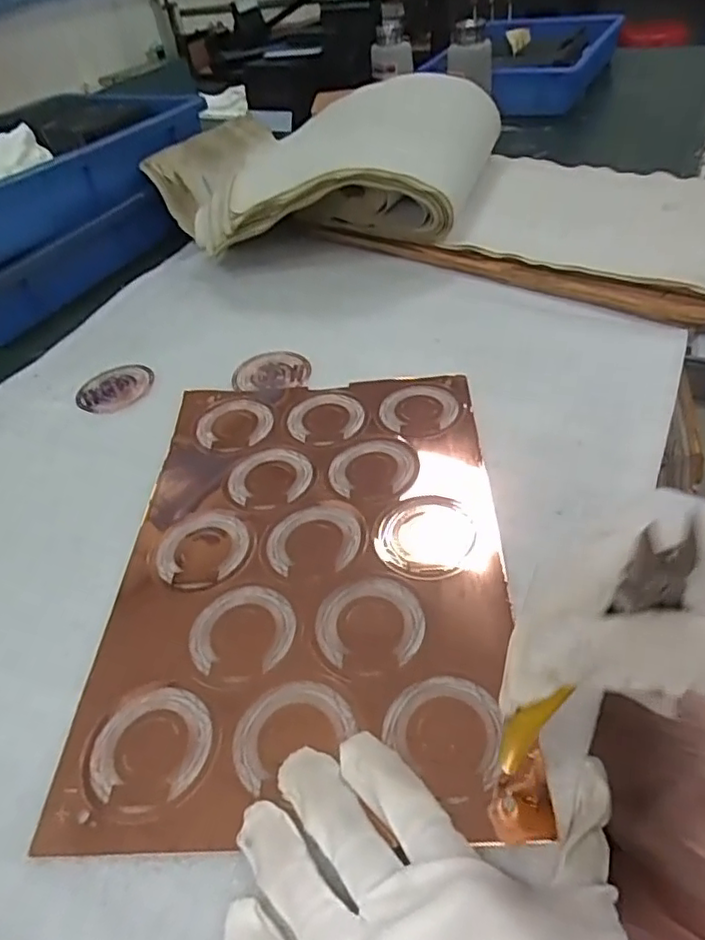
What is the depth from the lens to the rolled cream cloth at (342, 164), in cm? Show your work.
Edge pixels: (168, 212), (500, 123)
Physical size parallel to the image plane ≈ 36.6 cm
Size in the image = √((500 − 168)² + (212 − 123)²) = 344 px
Focal length ≈ 620 px
Distance from the camera = focal length × physical size / size in the image = 620 × 36.6 / 344 = 66.0 cm
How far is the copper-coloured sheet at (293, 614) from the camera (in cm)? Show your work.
Edge pixels: (34, 832), (556, 832)
Physical size parallel to the image plane ≈ 29.3 cm
Size in the image = 556 − 34 = 522 px
Distance from the camera = focal length × physical size / size in the image = 620 × 29.3 / 522 = 34.8 cm
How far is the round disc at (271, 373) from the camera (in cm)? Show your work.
Edge pixels: (233, 374), (311, 368)
Physical size parallel to the image plane ≈ 6.2 cm
Size in the image = √((311 − 233)² + (374 − 368)²) = 78 px
Distance from the camera = focal length × physical size / size in the image = 620 × 6.2 / 78 = 49.3 cm
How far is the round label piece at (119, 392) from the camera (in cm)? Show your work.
Edge pixels: (76, 403), (154, 374)
Physical size parallel to the image plane ≈ 6.7 cm
Size in the image = √((154 − 76)² + (403 − 374)²) = 83 px
Distance from the camera = focal length × physical size / size in the image = 620 × 6.7 / 83 = 50.0 cm
